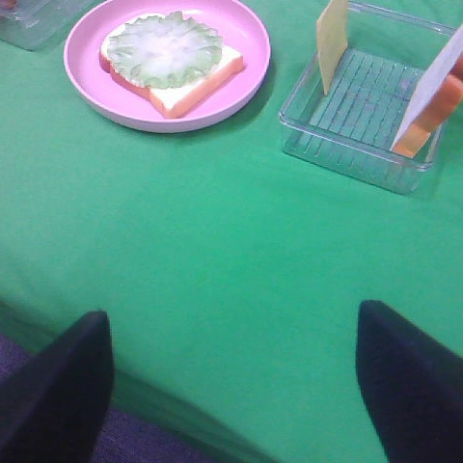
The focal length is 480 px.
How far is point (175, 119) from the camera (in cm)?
46.6
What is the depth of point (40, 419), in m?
0.08
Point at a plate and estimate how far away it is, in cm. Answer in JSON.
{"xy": [241, 29], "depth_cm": 52.9}
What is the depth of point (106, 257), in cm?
38.9
